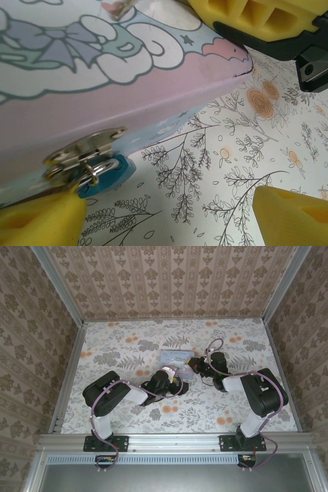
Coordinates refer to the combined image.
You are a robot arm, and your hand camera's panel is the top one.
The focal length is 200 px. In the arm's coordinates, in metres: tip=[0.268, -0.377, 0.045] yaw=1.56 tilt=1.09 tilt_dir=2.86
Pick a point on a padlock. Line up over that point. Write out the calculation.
Padlock: at (106, 177)
Spot straight below the gripper: (146, 206)
Error right in the image ~ -0.029 m
Error up in the image ~ 0.007 m
Image right, in the arm's axes = (cos(yaw), sin(yaw)) = (cos(1.56), sin(1.56)) = (0.011, 1.000)
Image up, in the arm's axes = (-sin(yaw), cos(yaw)) = (-1.000, 0.011)
Move = error right * image right + error up * image up = -0.029 * (0.011, 1.000) + 0.007 * (-1.000, 0.011) = (-0.007, -0.029) m
New position = tip + move = (0.268, -0.377) + (-0.007, -0.029) = (0.261, -0.406) m
Length of the move = sqrt((-0.007)**2 + (-0.029)**2) = 0.030 m
Lined up already (within 0.02 m)? 0.030 >= 0.02, so no
